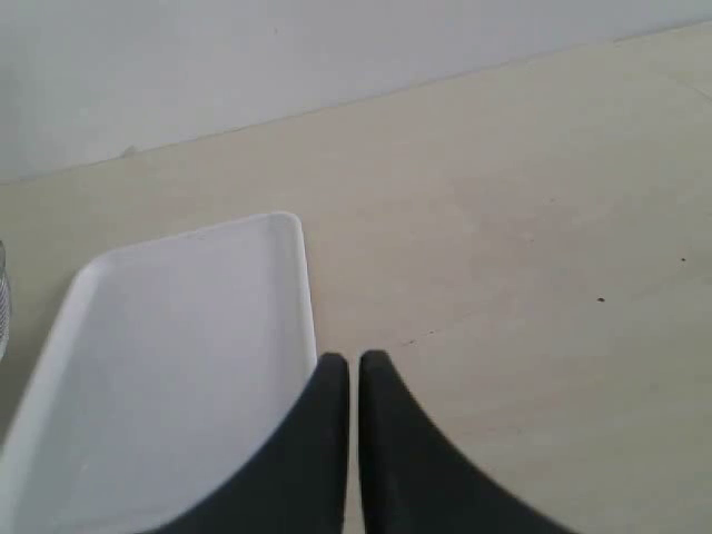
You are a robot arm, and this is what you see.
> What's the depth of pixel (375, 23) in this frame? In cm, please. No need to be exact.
Along the camera's viewing axis, pixel (375, 23) is 62 cm out.
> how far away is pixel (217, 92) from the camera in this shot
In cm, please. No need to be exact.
Pixel (217, 92) has a depth from the camera of 64 cm.
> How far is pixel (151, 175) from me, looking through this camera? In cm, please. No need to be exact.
Pixel (151, 175) appears at a camera distance of 63 cm.
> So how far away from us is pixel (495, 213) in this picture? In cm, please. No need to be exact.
The camera is separated from pixel (495, 213) by 45 cm.
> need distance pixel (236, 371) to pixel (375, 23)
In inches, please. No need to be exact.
From pixel (236, 371) to pixel (375, 23) it is 17 in.
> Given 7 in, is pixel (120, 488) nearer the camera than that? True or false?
False
